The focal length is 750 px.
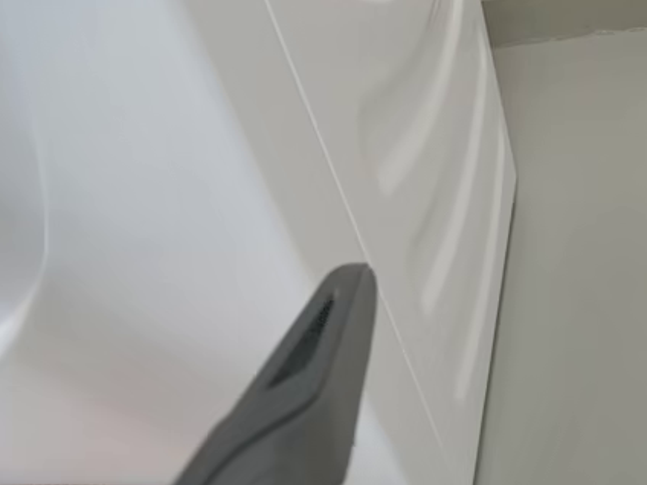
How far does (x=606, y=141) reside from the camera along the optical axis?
0.82 metres

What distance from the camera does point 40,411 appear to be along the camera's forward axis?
1.453 feet

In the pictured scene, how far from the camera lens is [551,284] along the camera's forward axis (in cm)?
68.0

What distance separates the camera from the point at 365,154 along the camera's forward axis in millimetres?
385

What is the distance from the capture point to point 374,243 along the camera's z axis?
385 mm

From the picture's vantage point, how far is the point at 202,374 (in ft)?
1.26

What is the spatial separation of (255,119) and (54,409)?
0.23m

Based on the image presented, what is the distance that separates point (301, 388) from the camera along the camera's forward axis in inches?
3.43

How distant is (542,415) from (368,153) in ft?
0.99

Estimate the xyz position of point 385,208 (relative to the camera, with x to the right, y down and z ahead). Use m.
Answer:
(0.032, -0.018, 0.406)

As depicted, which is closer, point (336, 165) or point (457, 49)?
point (336, 165)

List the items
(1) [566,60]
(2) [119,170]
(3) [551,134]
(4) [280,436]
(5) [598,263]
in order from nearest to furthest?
(4) [280,436] → (2) [119,170] → (5) [598,263] → (3) [551,134] → (1) [566,60]

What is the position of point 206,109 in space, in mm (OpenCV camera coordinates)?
(-39, -46, 274)

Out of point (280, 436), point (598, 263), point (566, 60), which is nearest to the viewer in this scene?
point (280, 436)

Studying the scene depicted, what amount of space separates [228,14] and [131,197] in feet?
0.27

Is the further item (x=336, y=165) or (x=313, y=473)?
(x=336, y=165)

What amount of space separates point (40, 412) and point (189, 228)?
0.19 m

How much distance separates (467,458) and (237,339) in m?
0.25

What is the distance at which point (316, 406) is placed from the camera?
0.09 meters

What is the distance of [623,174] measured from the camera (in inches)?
30.35

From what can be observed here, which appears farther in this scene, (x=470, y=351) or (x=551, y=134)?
(x=551, y=134)

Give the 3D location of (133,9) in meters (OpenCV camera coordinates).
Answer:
(-0.059, -0.074, 0.255)

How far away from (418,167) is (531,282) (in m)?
0.28
